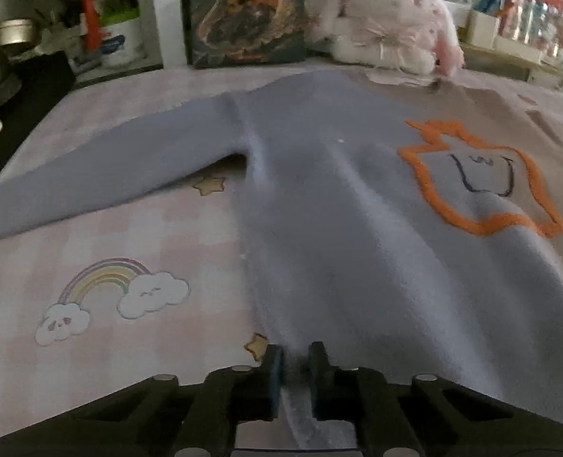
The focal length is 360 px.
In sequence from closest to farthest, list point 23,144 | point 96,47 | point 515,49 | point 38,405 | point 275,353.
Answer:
1. point 275,353
2. point 38,405
3. point 23,144
4. point 96,47
5. point 515,49

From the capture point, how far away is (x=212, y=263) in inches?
8.26

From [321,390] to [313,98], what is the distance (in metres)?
0.312

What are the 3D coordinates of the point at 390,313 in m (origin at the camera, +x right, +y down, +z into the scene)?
(0.053, 0.040, 0.164)

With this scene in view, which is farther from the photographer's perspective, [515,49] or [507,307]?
[515,49]

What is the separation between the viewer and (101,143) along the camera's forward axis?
0.998ft

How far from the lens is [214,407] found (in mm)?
74

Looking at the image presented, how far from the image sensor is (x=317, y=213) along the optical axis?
22.4 centimetres

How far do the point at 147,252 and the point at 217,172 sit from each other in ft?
0.301

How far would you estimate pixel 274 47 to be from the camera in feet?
1.490

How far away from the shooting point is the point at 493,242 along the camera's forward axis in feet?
0.670

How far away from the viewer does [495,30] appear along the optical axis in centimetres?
52.1

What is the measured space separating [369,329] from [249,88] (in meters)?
0.345

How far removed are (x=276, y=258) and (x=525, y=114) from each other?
0.391 meters

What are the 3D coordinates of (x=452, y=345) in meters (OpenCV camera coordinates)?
(0.082, 0.055, 0.151)

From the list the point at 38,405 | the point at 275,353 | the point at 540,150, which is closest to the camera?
the point at 275,353

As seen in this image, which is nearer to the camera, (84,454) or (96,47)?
(84,454)

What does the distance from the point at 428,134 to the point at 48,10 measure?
0.761 meters

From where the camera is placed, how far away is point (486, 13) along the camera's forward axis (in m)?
0.517

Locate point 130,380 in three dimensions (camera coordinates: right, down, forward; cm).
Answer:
(-7.7, 7.4, 15.5)

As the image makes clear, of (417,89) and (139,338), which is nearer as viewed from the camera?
(139,338)

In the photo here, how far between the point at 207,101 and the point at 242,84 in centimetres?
10.2

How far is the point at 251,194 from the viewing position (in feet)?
0.805
